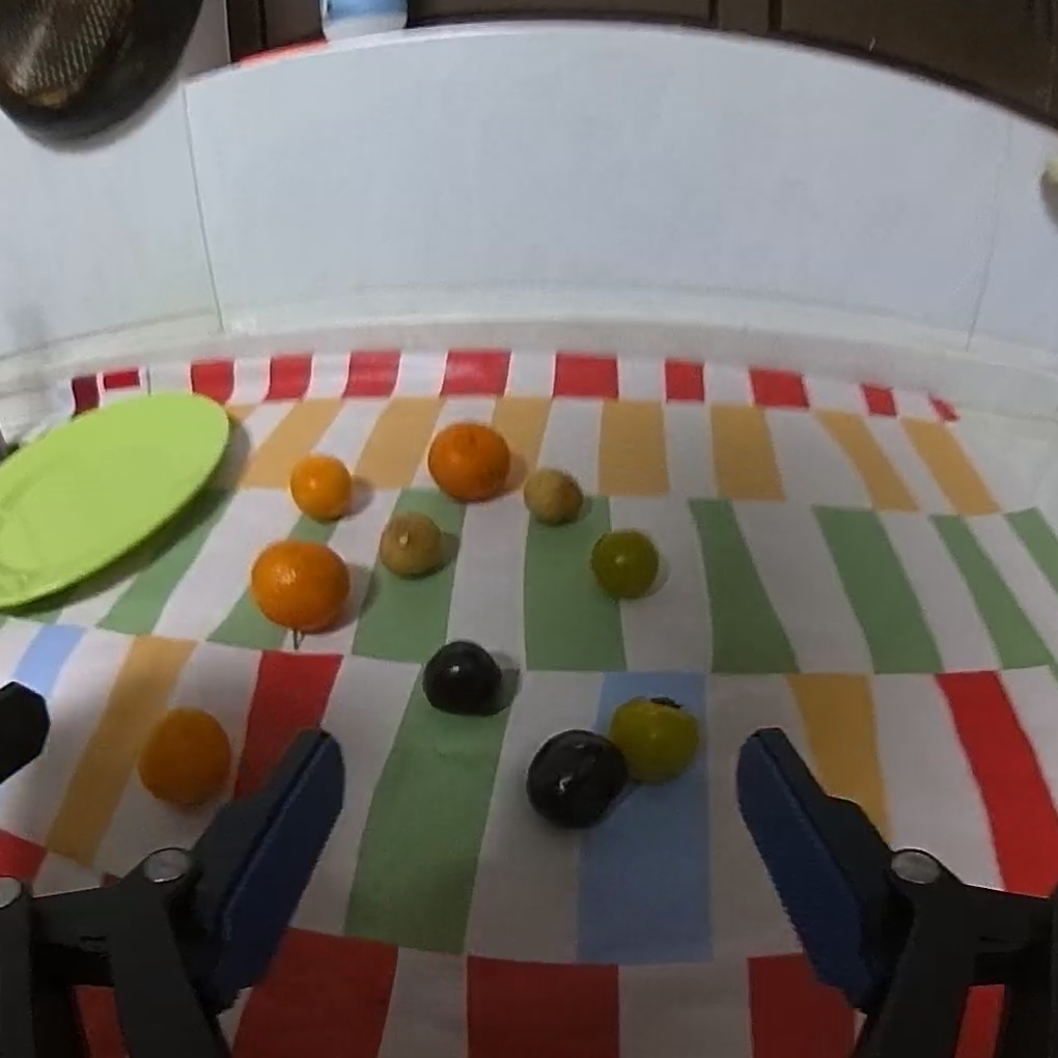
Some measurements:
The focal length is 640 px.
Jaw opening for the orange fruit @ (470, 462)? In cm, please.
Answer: 4.1 cm or so.
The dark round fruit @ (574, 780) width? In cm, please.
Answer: I'd say 2.8 cm.
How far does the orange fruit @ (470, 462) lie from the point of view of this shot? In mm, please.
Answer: It's roughly 303 mm from the lens.
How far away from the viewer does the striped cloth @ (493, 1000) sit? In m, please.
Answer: About 0.146 m.
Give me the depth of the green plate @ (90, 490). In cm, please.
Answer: I'd say 33.5 cm.
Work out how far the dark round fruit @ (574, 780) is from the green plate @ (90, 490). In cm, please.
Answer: Approximately 35.5 cm.
